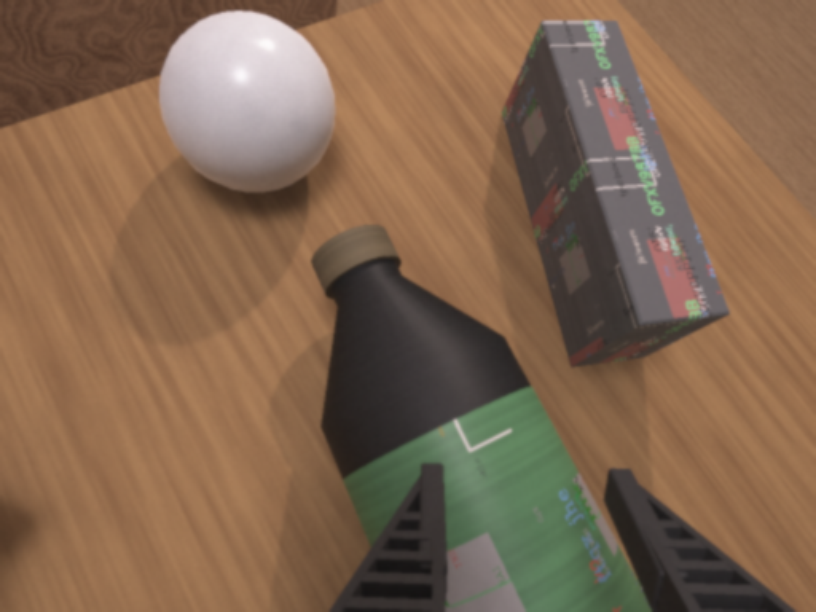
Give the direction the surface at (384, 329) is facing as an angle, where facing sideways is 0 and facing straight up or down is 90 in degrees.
Around 56 deg
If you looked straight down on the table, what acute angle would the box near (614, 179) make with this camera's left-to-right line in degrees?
Around 80 deg
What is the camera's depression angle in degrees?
Around 67 deg
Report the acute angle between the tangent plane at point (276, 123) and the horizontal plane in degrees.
Around 52 deg
